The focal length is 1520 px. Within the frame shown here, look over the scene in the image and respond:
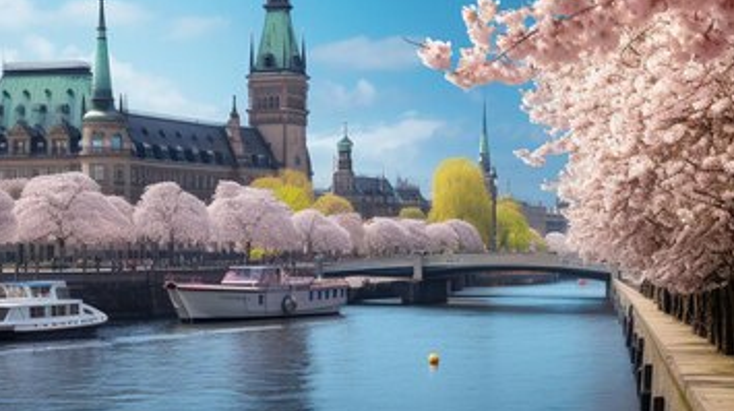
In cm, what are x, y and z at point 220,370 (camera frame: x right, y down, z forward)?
(-706, 795, 7317)

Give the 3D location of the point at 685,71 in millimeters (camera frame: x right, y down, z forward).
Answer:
(5379, -2277, 25923)

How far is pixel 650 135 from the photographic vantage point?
2899 centimetres

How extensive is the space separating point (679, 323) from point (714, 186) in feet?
153

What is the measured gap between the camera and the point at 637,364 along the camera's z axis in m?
71.4

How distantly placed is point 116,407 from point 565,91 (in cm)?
2347

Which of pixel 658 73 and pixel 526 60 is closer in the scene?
pixel 526 60

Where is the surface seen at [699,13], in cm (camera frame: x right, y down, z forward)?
(301, -174, 1386)

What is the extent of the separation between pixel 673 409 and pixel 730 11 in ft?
87.8

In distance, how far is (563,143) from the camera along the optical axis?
139 ft

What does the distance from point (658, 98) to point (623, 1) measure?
1462cm

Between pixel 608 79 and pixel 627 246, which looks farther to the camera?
pixel 627 246

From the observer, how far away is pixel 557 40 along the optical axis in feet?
46.3

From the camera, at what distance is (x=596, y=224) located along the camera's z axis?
177ft

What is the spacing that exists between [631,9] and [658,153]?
20.0 metres

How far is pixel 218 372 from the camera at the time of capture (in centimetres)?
7192

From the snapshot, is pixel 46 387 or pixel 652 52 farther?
pixel 46 387

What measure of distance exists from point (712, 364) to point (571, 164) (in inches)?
295

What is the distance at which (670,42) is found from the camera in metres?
14.7

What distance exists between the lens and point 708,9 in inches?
491

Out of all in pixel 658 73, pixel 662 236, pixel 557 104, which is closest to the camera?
pixel 658 73

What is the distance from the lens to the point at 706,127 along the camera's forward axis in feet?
101

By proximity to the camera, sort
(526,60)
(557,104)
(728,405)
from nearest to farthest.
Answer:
1. (526,60)
2. (728,405)
3. (557,104)
